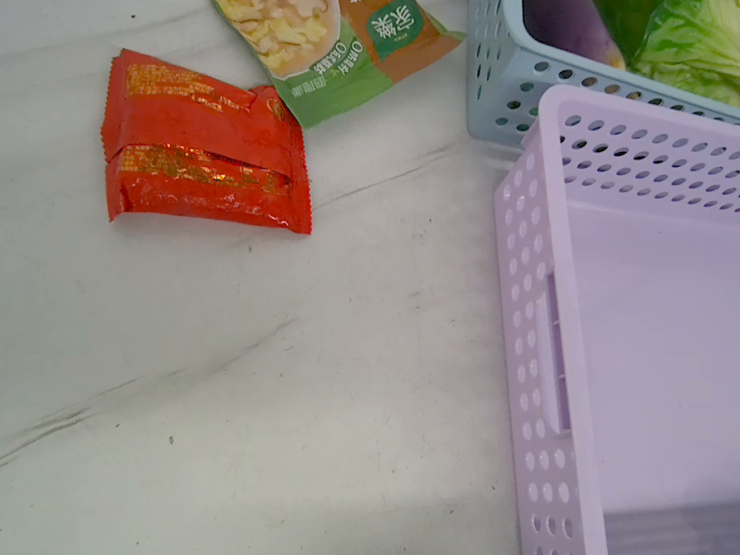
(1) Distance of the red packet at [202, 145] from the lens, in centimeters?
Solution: It's roughly 24.4 centimeters from the lens.
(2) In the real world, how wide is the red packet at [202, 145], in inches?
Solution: Maybe 2.7 inches.
